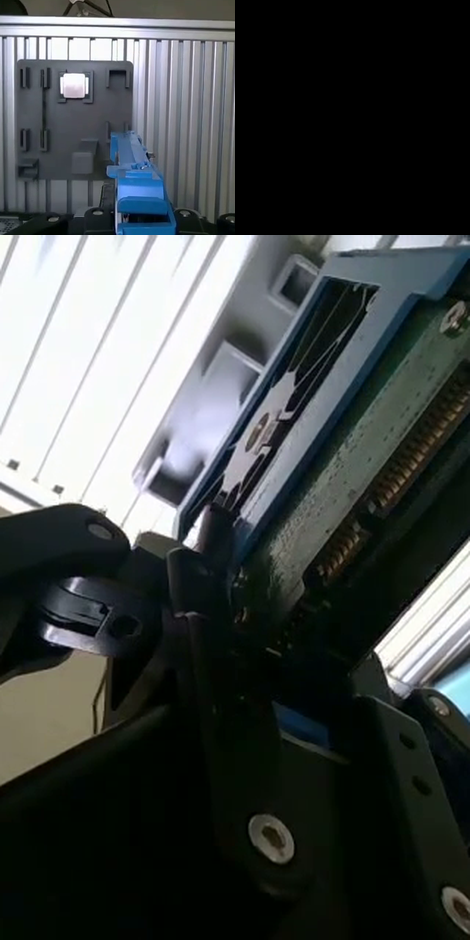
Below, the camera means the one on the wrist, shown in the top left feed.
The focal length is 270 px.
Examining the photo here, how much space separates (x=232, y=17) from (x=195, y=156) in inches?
41.17

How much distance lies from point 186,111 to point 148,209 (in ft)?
1.318

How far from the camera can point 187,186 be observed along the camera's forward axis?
49.9 centimetres

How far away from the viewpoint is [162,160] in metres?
0.494

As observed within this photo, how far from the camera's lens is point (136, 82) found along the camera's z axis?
48.8cm

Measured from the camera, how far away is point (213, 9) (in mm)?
1277

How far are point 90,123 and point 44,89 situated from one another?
3.95 inches

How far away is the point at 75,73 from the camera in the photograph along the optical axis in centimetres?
46.2

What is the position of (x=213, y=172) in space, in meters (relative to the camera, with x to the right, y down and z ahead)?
(0.177, 0.101, 0.499)

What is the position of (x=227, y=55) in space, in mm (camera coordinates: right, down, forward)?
(201, -115, 494)

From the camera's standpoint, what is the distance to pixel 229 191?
1.648 ft

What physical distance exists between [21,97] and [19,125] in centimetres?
5.0

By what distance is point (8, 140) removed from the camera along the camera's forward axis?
18.66 inches

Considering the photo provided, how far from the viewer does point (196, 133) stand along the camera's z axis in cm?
49.5

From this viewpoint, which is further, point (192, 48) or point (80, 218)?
point (192, 48)

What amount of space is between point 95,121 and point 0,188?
212 millimetres

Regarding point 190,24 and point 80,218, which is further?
point 190,24

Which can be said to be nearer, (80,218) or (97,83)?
(80,218)

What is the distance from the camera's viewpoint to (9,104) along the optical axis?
1.552ft

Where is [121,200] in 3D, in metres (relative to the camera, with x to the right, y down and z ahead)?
(0.002, 0.035, 0.113)

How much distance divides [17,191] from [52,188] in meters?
0.064
